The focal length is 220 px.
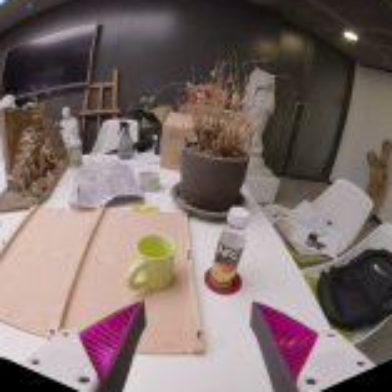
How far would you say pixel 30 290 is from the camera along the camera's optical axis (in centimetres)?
34.8

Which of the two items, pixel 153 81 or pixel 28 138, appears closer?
pixel 28 138

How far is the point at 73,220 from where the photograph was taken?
604 millimetres

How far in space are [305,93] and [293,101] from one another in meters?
0.32

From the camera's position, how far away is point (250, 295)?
44.7 centimetres

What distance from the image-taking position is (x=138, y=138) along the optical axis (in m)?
1.98

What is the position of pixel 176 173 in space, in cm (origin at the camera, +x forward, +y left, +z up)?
(102.3, 9.4, 10.8)

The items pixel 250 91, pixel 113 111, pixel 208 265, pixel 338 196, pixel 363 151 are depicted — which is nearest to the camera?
pixel 208 265

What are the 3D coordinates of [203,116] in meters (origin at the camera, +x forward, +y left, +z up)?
(0.705, -0.024, 0.272)

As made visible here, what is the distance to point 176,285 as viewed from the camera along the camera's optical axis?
448 mm

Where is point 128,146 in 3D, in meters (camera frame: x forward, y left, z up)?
(1.104, 0.356, 0.272)

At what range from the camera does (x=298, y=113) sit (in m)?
3.07

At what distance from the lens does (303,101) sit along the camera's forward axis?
296.6cm

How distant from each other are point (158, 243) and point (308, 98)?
11.791ft

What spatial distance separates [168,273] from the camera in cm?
42.3

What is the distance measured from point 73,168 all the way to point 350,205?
161.2 cm

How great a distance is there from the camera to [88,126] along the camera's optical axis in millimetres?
2422

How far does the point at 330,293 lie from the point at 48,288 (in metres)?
1.02

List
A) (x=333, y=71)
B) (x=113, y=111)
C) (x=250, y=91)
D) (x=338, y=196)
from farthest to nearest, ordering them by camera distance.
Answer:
(x=333, y=71), (x=113, y=111), (x=250, y=91), (x=338, y=196)

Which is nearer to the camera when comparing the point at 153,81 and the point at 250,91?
the point at 250,91

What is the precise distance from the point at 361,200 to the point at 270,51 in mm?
2478

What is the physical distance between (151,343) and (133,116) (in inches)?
101.70

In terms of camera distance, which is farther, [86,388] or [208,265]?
[208,265]
